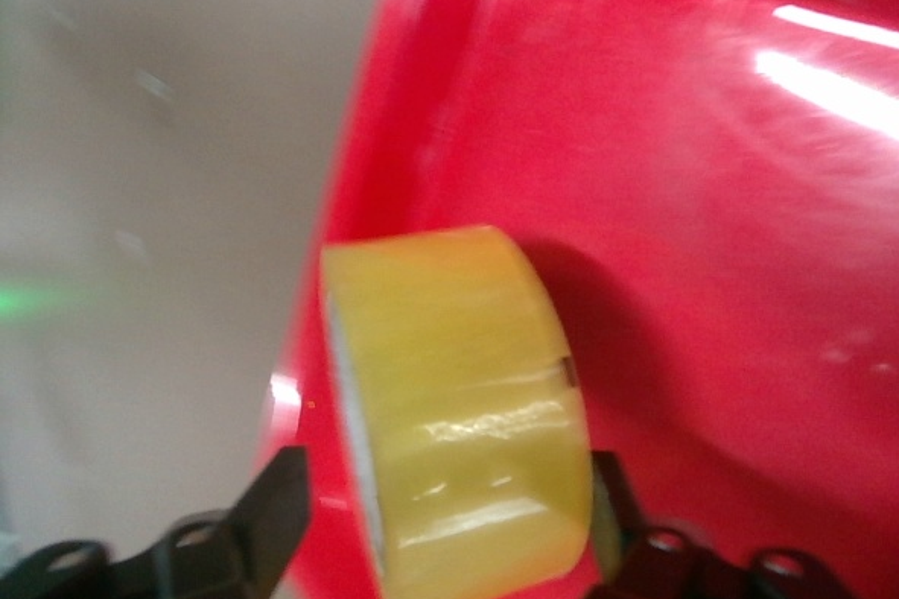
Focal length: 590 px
Input: How far does the tape at (x=457, y=424) sit from the gripper fingertips? (in mm) A rough figure will do.
Output: 51mm.
